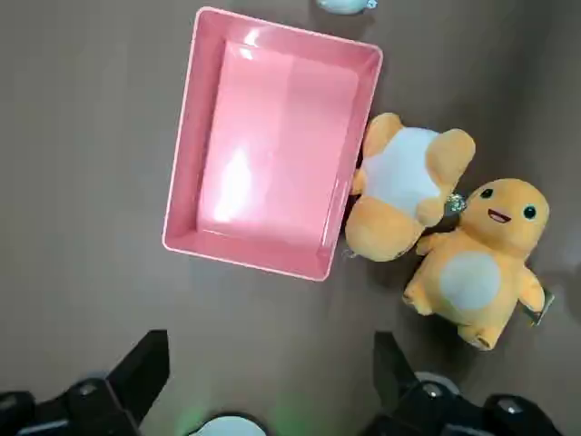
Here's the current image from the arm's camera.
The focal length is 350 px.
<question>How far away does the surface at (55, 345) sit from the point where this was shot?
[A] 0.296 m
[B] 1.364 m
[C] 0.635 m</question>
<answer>[C] 0.635 m</answer>
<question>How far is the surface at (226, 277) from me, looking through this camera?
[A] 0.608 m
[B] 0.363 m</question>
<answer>[A] 0.608 m</answer>
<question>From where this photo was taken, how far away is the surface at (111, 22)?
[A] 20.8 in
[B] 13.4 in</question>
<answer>[A] 20.8 in</answer>
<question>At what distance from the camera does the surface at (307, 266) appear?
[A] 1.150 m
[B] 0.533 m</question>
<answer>[B] 0.533 m</answer>
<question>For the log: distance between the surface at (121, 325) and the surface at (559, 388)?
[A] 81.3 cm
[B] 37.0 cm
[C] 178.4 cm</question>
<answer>[A] 81.3 cm</answer>
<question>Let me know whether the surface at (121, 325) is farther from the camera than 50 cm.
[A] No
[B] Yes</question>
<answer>[B] Yes</answer>
